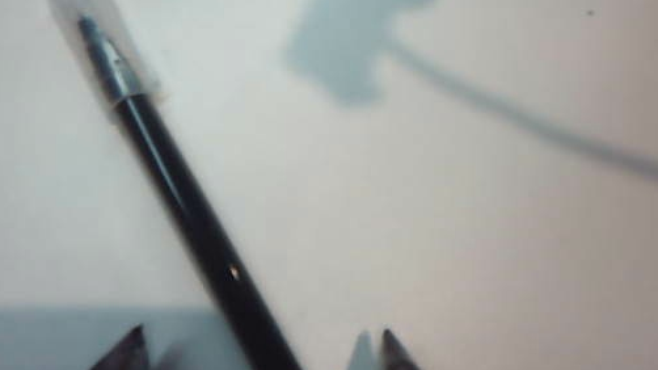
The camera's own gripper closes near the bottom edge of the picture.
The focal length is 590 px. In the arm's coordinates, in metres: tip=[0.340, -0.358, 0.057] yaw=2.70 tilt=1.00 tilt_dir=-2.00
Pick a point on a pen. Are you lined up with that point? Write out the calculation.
Pen: pixel (88, 15)
Spot straight below the gripper: (266, 362)
Gap right in the picture ≈ -0.046 m
Gap up in the picture ≈ 0.072 m
Picture right, in the arm's axes = (cos(yaw), sin(yaw)) = (cos(2.70), sin(2.70)) = (-0.904, 0.427)
Picture up, in the arm's axes = (-sin(yaw), cos(yaw)) = (-0.427, -0.904)
Move = gap right × picture right + gap up × picture up = -0.046 × (-0.904, 0.427) + 0.072 × (-0.427, -0.904) = (0.011, -0.085) m
Target = tip + move = (0.340, -0.358) + (0.011, -0.085) = (0.351, -0.443) m
Distance to move = √(0.011² + (-0.085)²) = 0.086 m
Lined up (within 0.02 m)? 0.086 ≥ 0.02, so no
